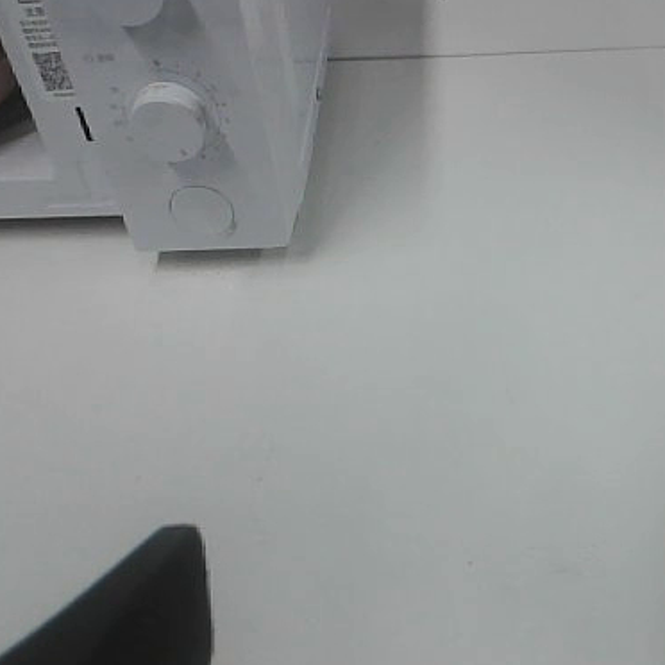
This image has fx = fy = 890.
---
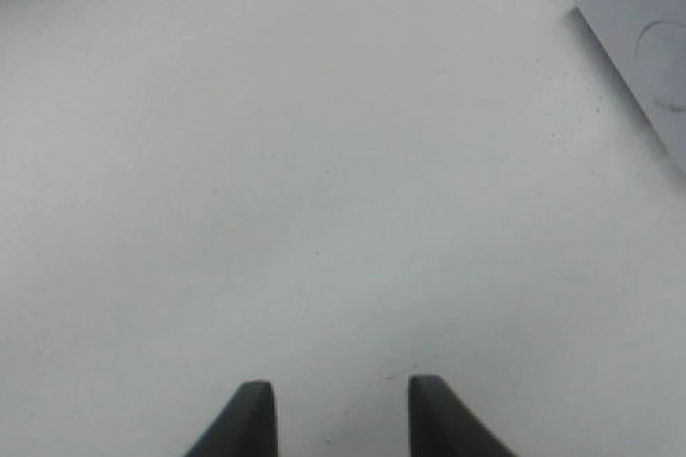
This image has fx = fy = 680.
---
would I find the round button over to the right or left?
right

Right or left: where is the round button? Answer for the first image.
left

